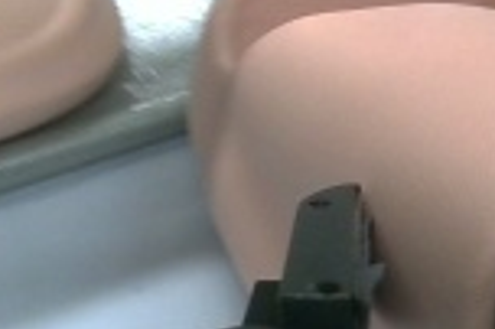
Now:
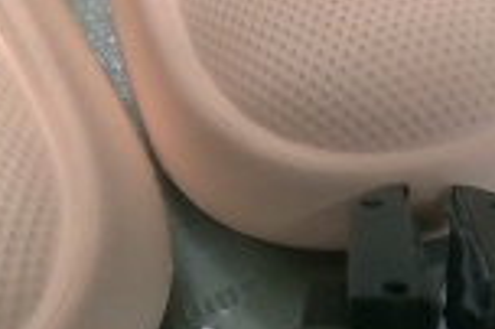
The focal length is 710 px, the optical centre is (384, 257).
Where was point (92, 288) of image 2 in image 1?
[78, 23]
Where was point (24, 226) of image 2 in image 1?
out of view
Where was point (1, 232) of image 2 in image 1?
out of view
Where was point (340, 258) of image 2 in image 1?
hidden
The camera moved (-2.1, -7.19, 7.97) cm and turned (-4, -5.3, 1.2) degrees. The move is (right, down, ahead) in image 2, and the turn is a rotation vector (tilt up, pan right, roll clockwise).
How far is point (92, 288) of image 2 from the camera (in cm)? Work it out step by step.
Same point in image 1: (78, 23)
Lens distortion: small
With the camera's turn undone = (78, 23) rotated by (4, 5.3, -1.2) degrees = (141, -18)
Disparity in y = -18 − 288 = -306 px
Pixels from centre = -18 − 257 = -275 px
Depth = (focal length × move down − pixels from centre × move ahead) ÷ disparity = (710 × (-7.19) − (-275) × 7.97) ÷ (-306) = (-5104.9 − (-2191.75)) ÷ (-306) = -2913.15 ÷ (-306) = 9.5 cm
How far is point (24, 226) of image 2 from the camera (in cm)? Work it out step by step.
Same point in image 1: out of view, so can't triangulate
Depth by eye ≈ 9.4 cm
